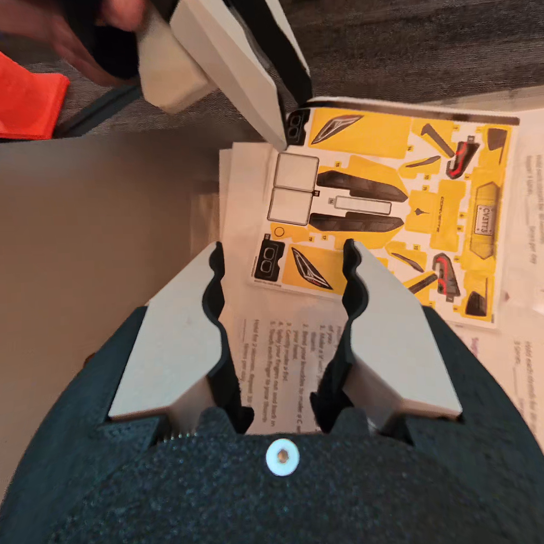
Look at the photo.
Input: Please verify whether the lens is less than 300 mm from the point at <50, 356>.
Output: Yes.
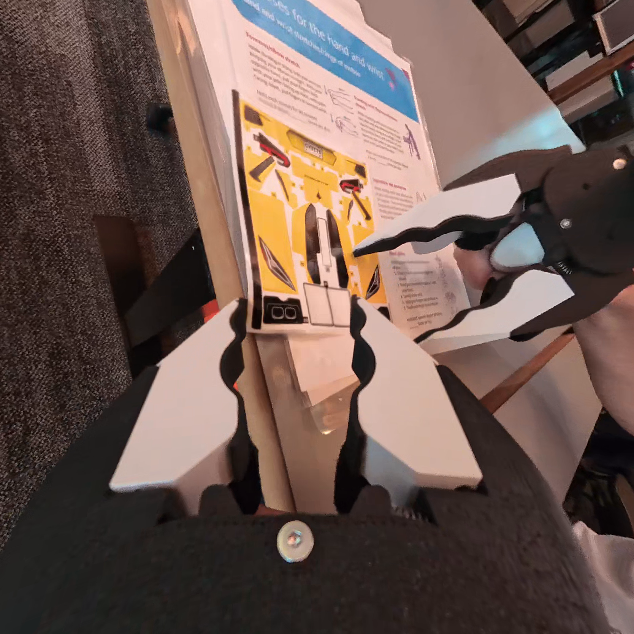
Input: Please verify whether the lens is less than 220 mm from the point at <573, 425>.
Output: No.
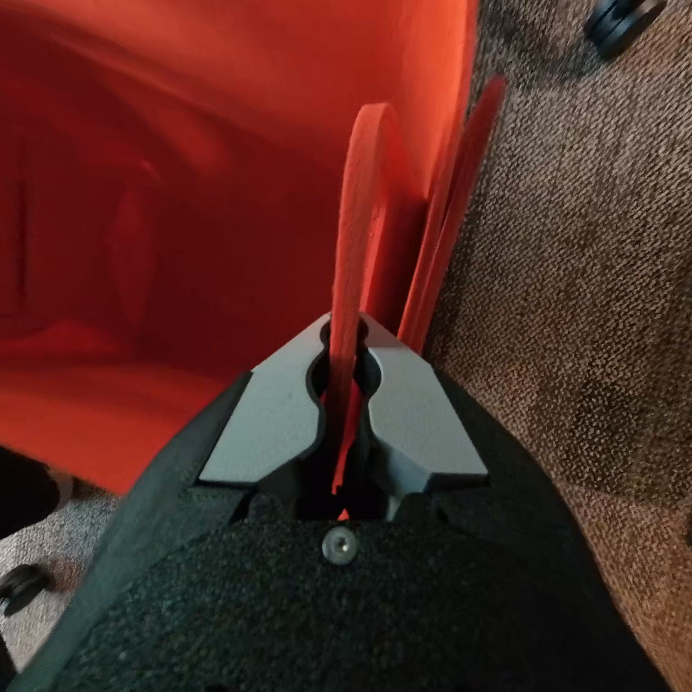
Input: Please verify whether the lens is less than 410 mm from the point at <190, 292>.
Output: Yes.
